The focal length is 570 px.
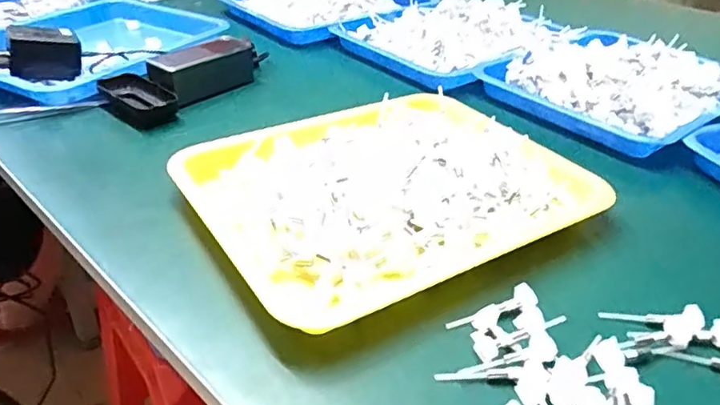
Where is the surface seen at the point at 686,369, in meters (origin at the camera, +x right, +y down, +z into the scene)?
(0.211, 0.108, 0.376)

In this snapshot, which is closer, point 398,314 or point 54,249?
point 398,314

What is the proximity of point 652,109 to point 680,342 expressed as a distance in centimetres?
38.1

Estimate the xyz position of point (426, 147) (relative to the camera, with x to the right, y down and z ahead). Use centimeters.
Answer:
(5.9, -4.9, 51.3)

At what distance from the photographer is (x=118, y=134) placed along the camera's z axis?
619 mm

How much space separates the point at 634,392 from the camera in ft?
1.11

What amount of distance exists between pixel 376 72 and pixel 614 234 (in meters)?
0.42

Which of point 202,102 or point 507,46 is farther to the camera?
point 507,46

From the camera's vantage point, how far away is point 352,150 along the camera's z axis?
535 mm

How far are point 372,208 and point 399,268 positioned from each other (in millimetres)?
58

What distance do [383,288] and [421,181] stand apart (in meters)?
0.11

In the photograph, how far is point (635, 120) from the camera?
671 millimetres

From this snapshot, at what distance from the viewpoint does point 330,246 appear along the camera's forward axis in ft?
1.39

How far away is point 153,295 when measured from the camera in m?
0.42

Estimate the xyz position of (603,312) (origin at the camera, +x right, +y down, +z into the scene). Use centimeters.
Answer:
(17.5, 7.9, 41.5)

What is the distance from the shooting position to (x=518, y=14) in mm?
887

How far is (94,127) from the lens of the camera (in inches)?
24.91

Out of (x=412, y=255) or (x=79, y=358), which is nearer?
(x=412, y=255)

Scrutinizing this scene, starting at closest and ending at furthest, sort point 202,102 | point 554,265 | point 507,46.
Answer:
point 554,265 → point 202,102 → point 507,46

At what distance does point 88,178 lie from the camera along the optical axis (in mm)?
545

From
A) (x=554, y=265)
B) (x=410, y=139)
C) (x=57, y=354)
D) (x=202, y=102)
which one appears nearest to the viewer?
(x=554, y=265)

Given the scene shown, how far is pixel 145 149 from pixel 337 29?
407 mm

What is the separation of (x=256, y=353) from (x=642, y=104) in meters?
0.56
